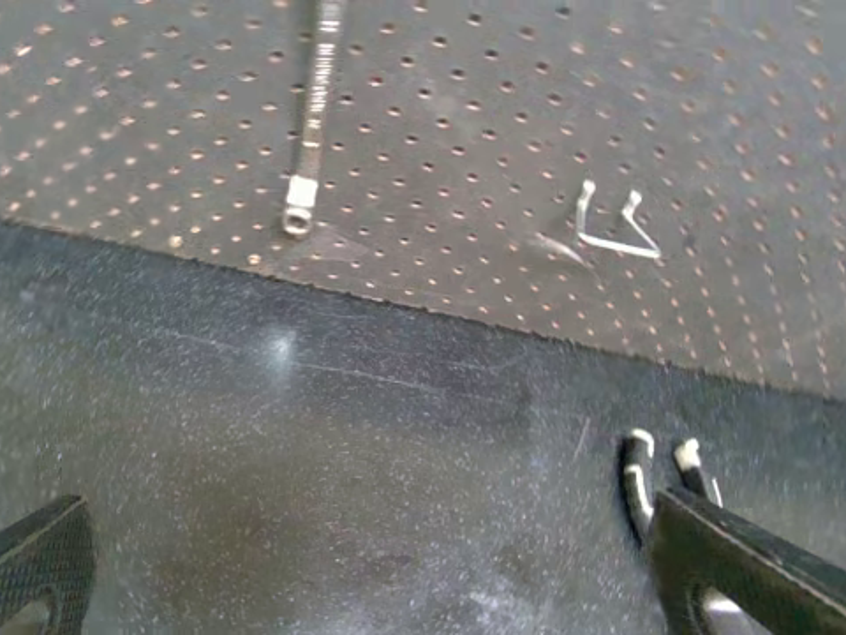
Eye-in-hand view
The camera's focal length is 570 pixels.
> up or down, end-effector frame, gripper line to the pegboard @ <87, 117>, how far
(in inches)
up 1.3
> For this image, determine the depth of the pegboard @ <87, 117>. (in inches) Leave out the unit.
12.6
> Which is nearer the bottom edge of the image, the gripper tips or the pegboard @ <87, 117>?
the gripper tips
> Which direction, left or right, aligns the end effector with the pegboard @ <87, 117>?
left
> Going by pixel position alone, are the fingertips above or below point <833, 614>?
above
